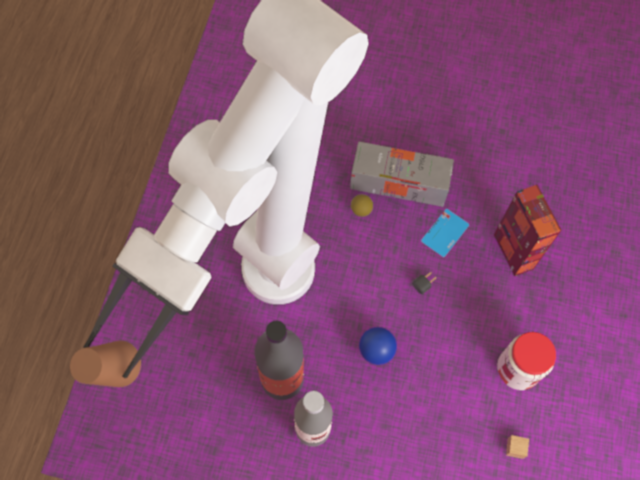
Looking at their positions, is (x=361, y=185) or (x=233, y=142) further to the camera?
(x=361, y=185)

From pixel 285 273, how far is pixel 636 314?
0.658 metres

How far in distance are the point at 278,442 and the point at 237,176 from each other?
1.790 feet

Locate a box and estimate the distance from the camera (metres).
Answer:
(401, 174), 1.540 metres

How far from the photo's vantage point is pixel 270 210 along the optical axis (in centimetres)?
126.2

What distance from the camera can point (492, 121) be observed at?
167.0 centimetres

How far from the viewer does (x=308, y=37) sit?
36.86 inches

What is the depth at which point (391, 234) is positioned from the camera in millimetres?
1571

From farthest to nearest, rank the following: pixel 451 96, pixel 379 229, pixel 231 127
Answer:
pixel 451 96 → pixel 379 229 → pixel 231 127

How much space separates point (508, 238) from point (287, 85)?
66.9 cm

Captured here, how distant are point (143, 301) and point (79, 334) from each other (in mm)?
866

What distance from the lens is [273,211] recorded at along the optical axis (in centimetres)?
125.9

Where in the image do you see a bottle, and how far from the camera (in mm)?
(313, 419), 1260 mm

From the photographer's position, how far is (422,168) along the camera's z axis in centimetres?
154.6

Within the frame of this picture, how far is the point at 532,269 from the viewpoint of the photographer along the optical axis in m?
1.542

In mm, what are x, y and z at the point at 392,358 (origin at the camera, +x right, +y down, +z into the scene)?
(127, 207, 1448)

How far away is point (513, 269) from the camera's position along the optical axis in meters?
1.532

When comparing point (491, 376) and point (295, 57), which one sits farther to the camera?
point (491, 376)

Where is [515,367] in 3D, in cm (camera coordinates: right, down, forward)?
(32.5, 21.2, 137.7)
